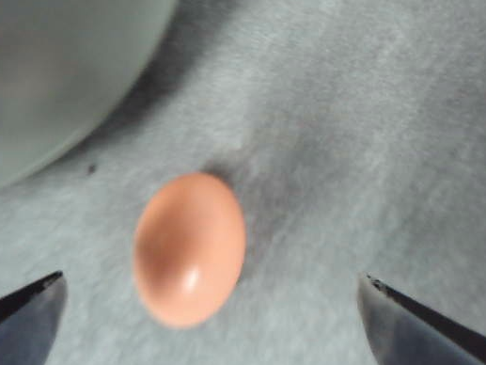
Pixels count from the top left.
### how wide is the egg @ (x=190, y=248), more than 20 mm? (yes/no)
Yes.

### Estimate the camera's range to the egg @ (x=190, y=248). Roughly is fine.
About 16 cm.

